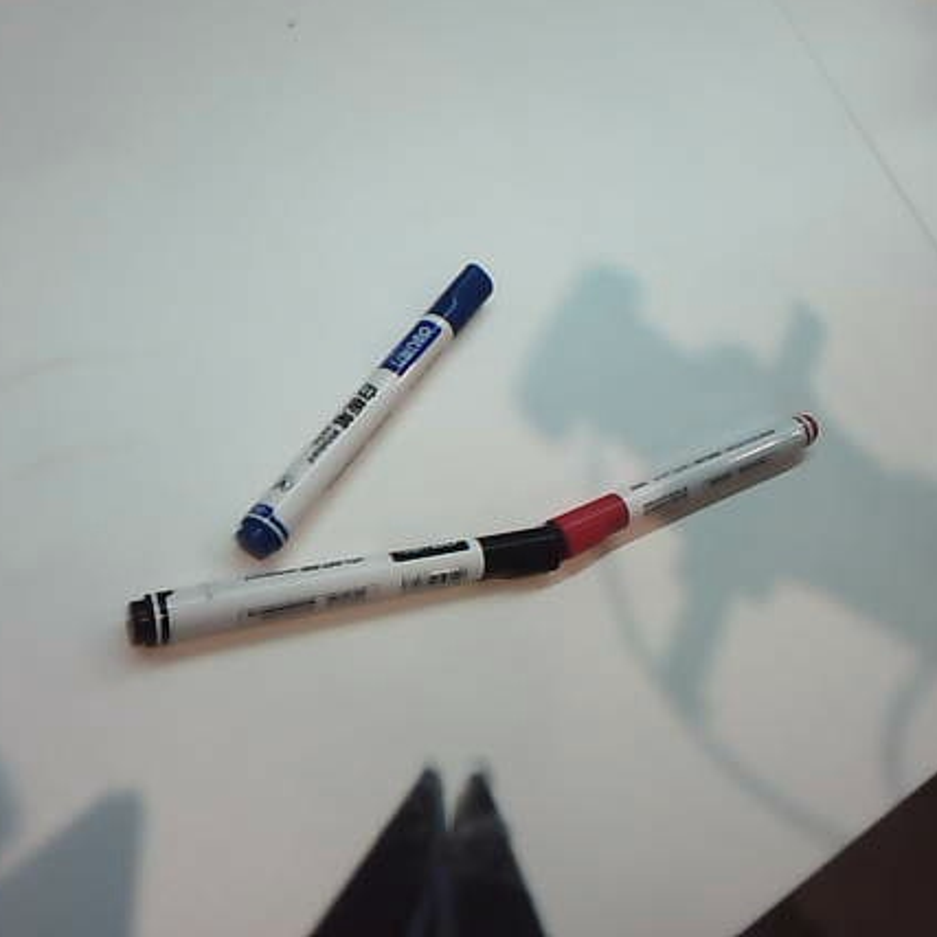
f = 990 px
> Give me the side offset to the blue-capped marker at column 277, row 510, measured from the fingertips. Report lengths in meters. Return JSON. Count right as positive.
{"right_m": -0.08}
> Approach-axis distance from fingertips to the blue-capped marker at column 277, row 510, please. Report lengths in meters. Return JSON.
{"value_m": 0.20}
